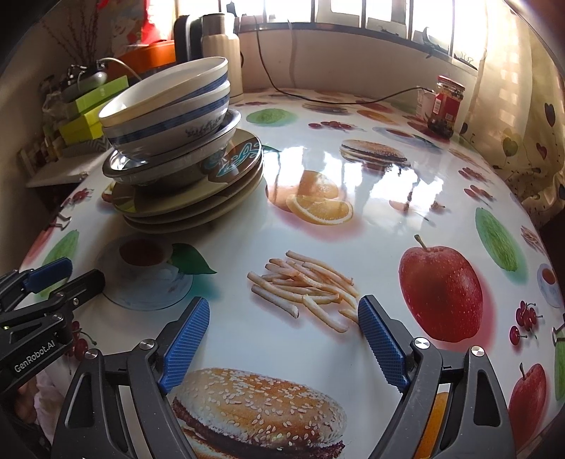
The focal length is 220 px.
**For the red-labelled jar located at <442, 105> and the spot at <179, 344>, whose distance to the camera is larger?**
the red-labelled jar located at <442, 105>

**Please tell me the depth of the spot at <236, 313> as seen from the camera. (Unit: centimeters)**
11.9 cm

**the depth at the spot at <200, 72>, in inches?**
5.7 in

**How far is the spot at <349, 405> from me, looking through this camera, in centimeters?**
8.2 cm

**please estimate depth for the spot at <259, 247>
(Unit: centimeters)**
15.0 cm

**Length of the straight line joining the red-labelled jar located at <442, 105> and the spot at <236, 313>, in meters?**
0.508 m

